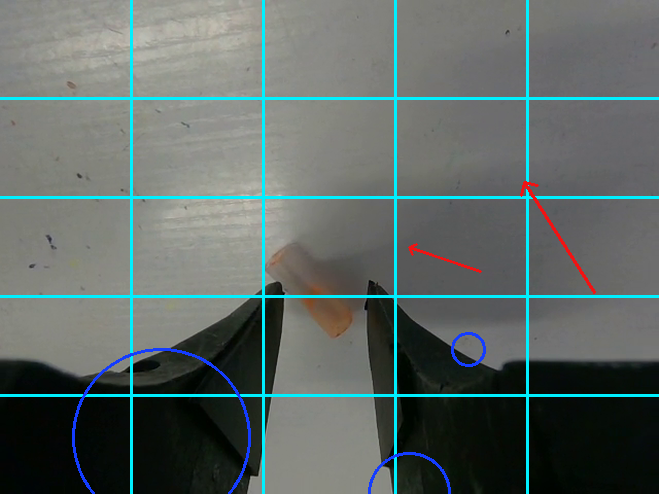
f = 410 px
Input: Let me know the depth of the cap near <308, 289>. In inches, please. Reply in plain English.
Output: It's 6.3 in away.
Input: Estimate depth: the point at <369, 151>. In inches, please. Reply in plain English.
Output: Close to 5.4 in.
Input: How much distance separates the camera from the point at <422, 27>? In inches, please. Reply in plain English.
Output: 4.8 in, roughly.
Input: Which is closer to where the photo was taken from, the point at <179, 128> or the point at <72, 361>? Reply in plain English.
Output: Closer: the point at <179, 128>
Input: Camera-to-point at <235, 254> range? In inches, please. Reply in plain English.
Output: Roughly 6.2 in.
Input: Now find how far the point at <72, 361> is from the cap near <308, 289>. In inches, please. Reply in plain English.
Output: My estimate is 4.7 in.
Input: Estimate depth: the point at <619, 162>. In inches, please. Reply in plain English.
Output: It's about 5.3 in away.
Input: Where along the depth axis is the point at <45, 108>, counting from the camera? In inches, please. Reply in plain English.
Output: The point at <45, 108> sits about 5.5 in away.
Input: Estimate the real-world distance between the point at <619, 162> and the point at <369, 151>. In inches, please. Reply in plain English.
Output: That's roughly 3.3 in.
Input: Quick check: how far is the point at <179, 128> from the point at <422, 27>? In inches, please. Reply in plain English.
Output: roughly 3.4 in
